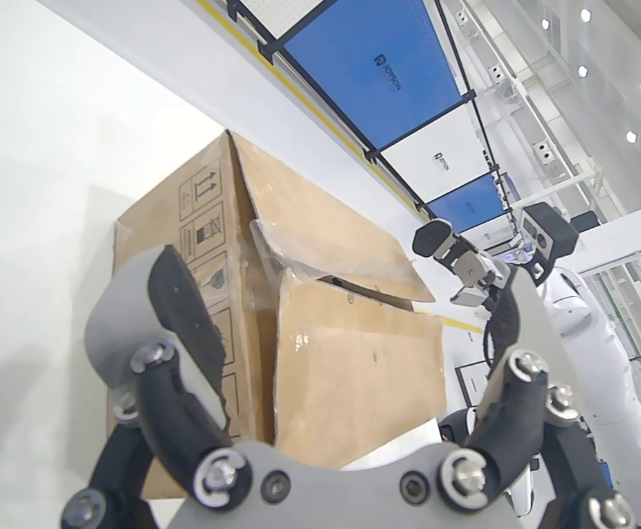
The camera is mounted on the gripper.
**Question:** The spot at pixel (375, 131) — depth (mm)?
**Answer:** approx. 3020 mm

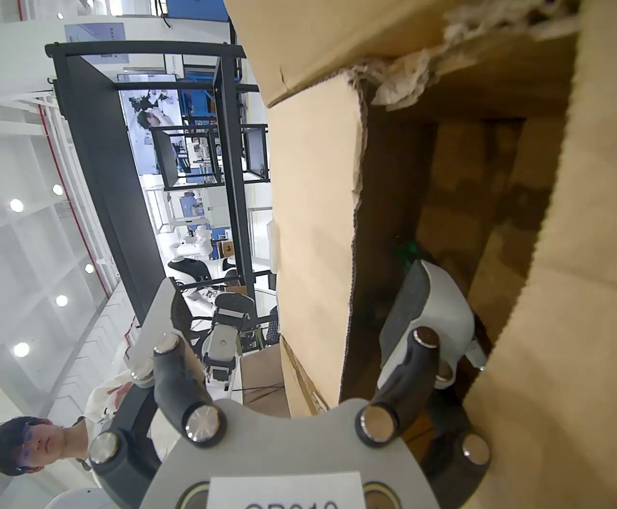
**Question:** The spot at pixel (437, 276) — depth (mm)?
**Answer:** approx. 85 mm

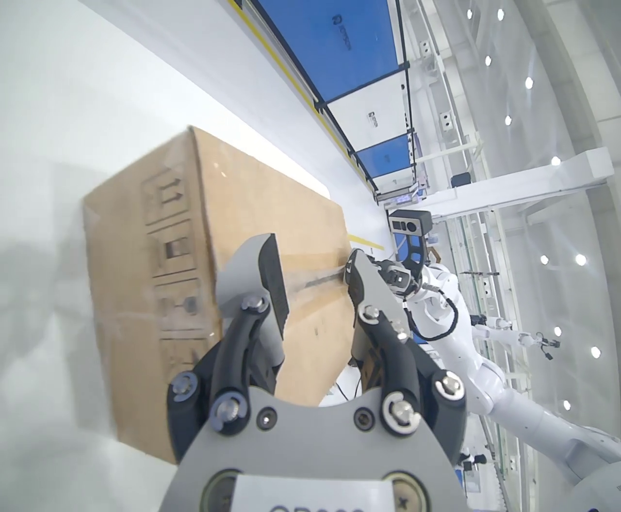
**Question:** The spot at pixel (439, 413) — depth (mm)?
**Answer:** approx. 63 mm

